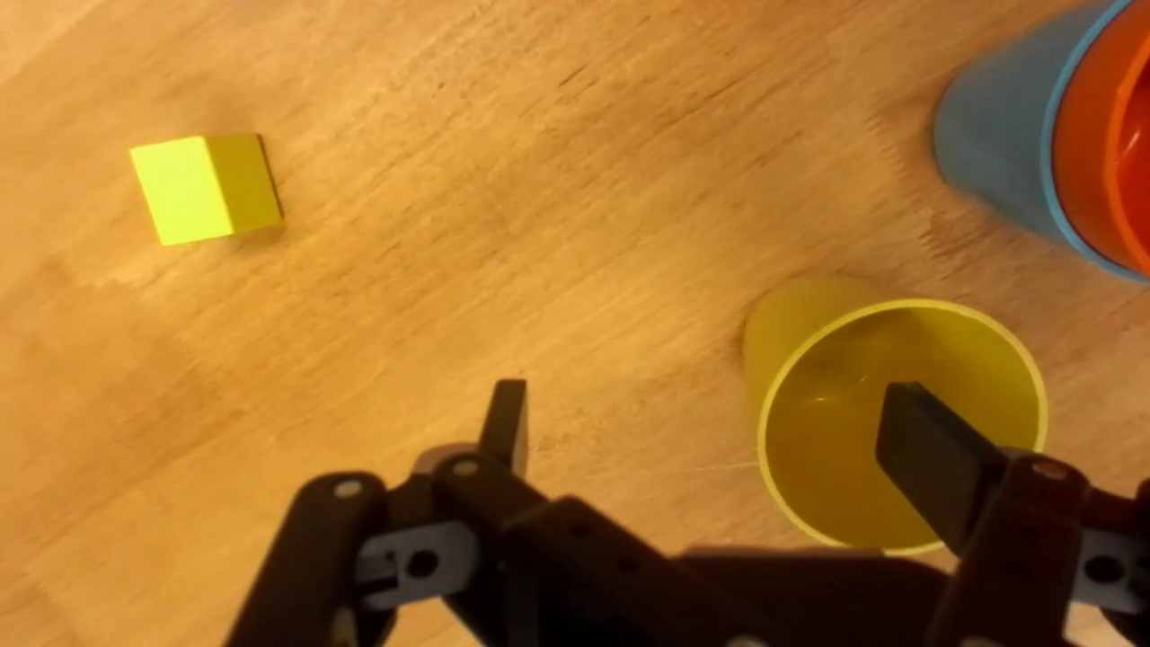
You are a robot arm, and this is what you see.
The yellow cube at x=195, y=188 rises 2.9 centimeters from the work surface.
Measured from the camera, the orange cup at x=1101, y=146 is 13.6 centimeters away.
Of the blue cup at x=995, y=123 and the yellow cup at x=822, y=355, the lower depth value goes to the blue cup.
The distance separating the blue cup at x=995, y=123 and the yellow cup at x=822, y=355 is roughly 10.6 centimeters.
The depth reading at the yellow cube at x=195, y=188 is 22.8 centimeters.
